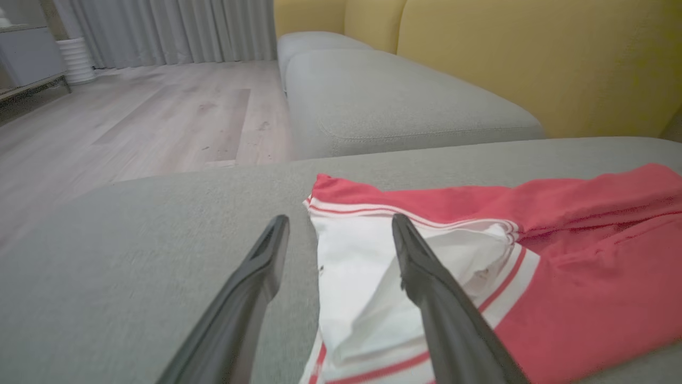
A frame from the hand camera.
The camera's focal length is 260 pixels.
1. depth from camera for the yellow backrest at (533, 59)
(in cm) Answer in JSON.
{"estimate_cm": 65.6}
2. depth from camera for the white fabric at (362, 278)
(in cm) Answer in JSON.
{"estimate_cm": 16.5}
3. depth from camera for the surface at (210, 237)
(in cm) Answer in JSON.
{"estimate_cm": 22.2}
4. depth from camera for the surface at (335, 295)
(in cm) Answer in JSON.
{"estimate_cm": 15.9}
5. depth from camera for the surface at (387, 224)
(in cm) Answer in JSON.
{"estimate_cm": 19.7}
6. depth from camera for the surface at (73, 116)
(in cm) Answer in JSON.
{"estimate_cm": 156.4}
